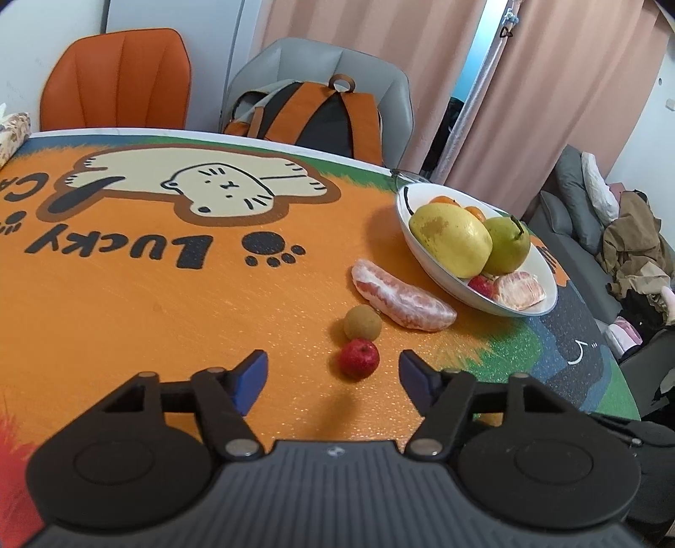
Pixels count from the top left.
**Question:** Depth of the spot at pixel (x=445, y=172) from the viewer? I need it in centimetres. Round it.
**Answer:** 157

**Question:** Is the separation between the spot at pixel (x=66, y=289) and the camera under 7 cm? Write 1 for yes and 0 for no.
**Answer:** 0

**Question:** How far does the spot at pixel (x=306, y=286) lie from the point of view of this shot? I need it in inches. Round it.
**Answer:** 9

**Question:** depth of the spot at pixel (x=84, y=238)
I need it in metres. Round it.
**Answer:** 0.20

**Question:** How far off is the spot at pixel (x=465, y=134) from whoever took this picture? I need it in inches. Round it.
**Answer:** 56

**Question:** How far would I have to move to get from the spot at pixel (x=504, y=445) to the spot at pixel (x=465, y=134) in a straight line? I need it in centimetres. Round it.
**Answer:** 171

